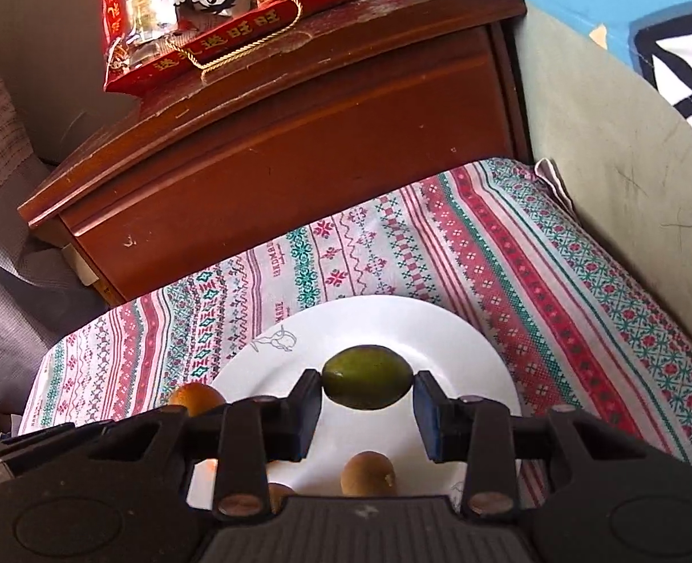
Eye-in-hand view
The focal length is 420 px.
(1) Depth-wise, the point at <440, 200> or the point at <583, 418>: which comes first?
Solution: the point at <583, 418>
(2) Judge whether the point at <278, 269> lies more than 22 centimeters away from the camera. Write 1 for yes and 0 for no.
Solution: 1
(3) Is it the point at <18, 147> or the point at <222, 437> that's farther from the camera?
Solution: the point at <18, 147>
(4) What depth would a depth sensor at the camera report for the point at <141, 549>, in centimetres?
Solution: 4.4 centimeters
